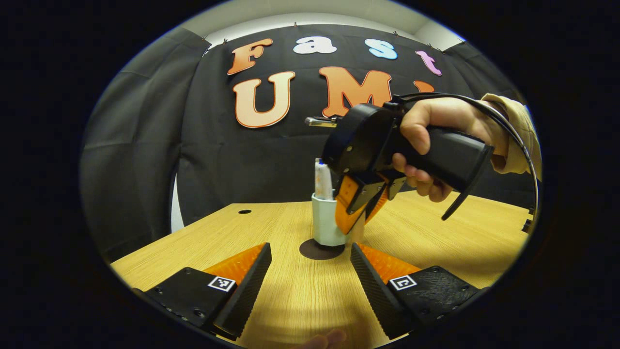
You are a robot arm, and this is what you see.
So how far away from us is pixel (214, 163) in this picture? [centimeters] Return JSON. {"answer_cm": 64.2}
So how far away from us is pixel (289, 139) in this picture? [centimeters] Return JSON. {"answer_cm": 65.0}
So how far away from us is pixel (234, 109) in this picture? [centimeters] Return JSON. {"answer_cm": 62.9}
So how far away from us is pixel (281, 286) in this picture? [centimeters] Return JSON. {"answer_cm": 17.6}
So how far away from us is pixel (292, 146) in this picture? [centimeters] Return JSON. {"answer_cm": 65.5}
So how far away from us is pixel (435, 192) in this picture? [centimeters] Return JSON. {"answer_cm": 11.9}
